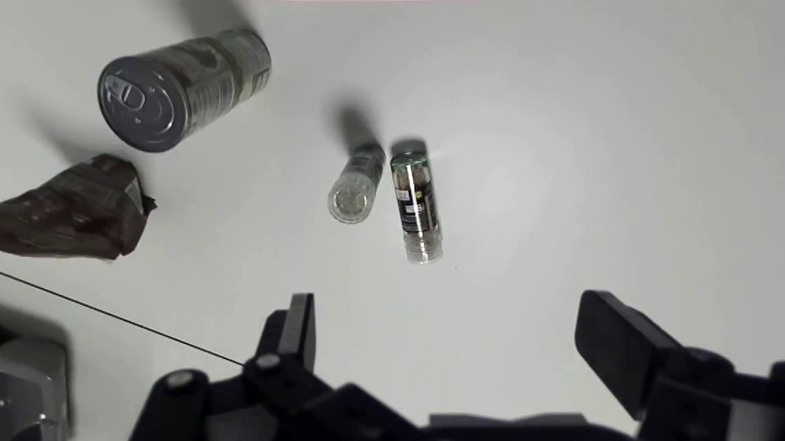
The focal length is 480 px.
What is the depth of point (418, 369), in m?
0.732
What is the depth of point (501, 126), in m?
0.537
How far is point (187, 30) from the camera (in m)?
0.546
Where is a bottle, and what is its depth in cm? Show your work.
Location: (411, 174)
Edges: (407, 152), (426, 263)
Apparent size = sqrt((426 - 407)^2 + (263 - 152)^2) = 113 px
Actual size: about 13.7 cm
Distance from the camera = focal length * actual size / apparent size = 480 * 13.7 / 113 = 58.2 cm
